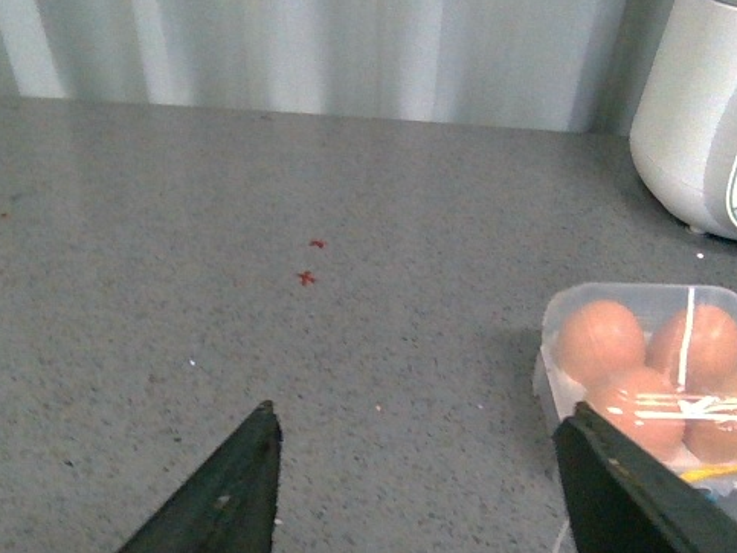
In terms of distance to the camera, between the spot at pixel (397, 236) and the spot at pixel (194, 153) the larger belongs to the spot at pixel (194, 153).
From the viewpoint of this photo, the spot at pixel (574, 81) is 0.659 m away.
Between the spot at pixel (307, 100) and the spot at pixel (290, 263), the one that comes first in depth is the spot at pixel (290, 263).
